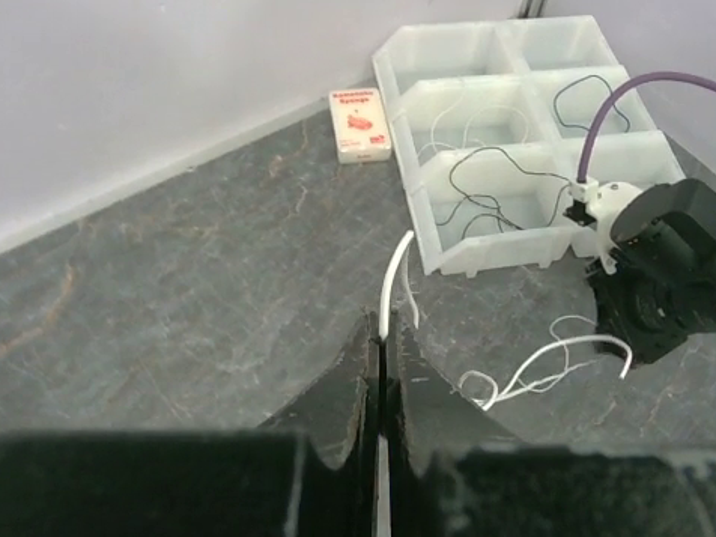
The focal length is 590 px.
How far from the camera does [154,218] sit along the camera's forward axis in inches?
28.01

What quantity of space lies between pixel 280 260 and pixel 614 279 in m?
0.365

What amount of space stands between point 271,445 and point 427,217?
642 mm

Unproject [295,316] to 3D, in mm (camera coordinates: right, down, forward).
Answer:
(-67, 52, 647)

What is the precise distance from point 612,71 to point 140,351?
67.3 cm

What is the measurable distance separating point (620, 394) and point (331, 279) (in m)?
0.335

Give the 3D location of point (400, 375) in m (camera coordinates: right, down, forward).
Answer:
(0.007, 0.018, 0.102)

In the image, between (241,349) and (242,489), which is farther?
(241,349)

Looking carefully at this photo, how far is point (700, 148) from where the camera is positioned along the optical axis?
0.809 meters

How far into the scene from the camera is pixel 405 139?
73.2cm

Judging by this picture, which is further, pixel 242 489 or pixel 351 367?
pixel 351 367

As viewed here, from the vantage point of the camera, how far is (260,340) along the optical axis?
0.632m

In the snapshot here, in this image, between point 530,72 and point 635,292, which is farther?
point 530,72

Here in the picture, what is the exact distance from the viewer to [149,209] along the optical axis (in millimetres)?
718

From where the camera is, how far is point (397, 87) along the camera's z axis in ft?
2.566

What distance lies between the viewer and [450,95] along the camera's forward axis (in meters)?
0.755

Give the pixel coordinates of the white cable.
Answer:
[387, 289]

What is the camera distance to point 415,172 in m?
0.700
